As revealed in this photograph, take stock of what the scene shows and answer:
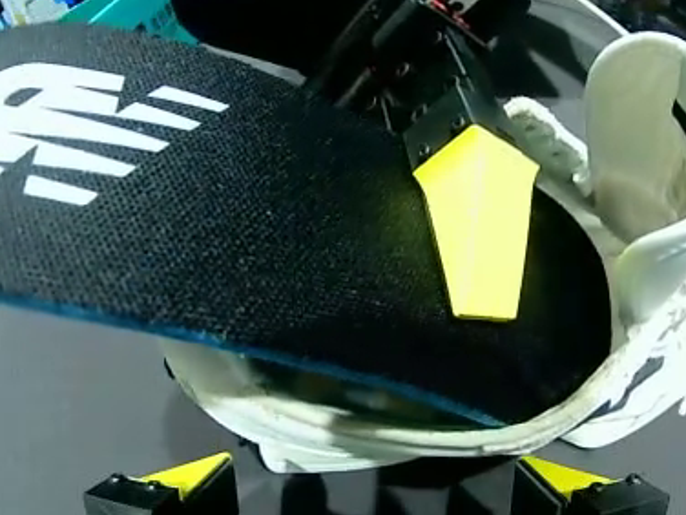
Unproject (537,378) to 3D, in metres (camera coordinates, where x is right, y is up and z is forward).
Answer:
(0.048, -0.029, 0.084)

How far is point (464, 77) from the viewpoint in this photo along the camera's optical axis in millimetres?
85

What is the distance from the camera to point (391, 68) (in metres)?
0.111

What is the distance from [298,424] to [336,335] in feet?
0.168

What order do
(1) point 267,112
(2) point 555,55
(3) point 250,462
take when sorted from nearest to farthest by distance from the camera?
(1) point 267,112 → (3) point 250,462 → (2) point 555,55

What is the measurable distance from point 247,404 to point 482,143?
8.7 centimetres

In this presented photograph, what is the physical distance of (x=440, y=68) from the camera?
0.092 metres

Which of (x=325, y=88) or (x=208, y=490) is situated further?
(x=325, y=88)

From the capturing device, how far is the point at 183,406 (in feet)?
0.632

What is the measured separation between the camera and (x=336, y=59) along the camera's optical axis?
0.126 meters

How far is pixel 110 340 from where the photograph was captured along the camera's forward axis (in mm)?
225

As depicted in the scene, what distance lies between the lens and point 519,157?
3.07 inches

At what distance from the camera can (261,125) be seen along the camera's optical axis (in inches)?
2.69

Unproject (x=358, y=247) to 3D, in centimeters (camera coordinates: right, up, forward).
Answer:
(0.3, 0.2, 6.8)

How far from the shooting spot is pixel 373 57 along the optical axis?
0.379ft

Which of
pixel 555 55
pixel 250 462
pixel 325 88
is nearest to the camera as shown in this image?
pixel 325 88

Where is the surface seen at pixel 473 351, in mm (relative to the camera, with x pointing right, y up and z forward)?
(27, -19, 75)

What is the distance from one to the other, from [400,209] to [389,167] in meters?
0.011

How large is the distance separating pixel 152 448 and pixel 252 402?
137 millimetres

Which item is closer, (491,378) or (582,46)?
(491,378)

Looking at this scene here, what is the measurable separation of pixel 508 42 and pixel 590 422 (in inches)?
15.60

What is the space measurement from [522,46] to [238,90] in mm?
411

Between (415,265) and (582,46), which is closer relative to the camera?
(415,265)
